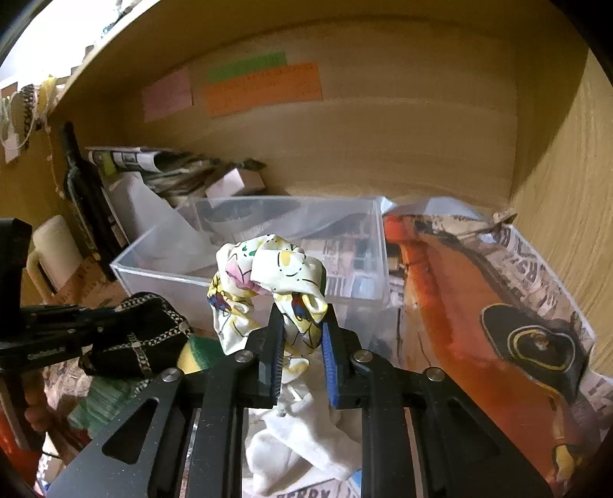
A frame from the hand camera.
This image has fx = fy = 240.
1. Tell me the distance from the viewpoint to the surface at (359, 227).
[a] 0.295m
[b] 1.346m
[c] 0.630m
[a]
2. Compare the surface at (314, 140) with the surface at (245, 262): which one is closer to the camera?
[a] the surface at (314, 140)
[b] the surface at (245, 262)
[b]
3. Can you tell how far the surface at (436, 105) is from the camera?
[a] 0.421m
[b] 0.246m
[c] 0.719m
[b]
